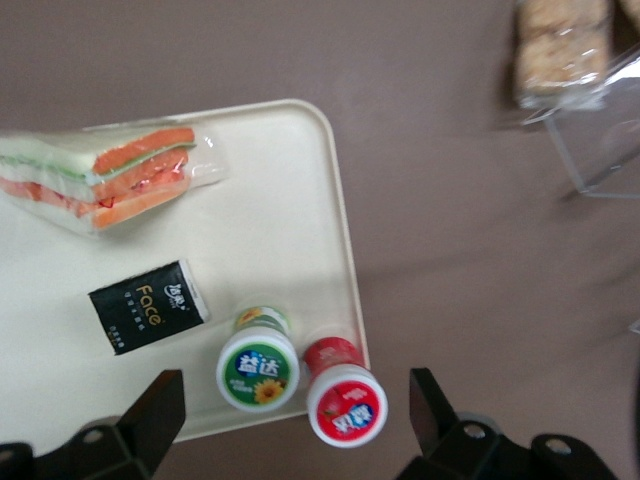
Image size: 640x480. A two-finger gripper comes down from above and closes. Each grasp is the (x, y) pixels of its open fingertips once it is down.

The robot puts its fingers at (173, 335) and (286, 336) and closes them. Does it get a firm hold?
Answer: No

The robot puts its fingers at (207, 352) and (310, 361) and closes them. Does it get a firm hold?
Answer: Yes

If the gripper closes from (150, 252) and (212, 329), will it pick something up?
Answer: No

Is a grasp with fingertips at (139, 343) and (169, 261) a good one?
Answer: No

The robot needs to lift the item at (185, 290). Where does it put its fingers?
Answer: [[143, 260], [165, 344]]

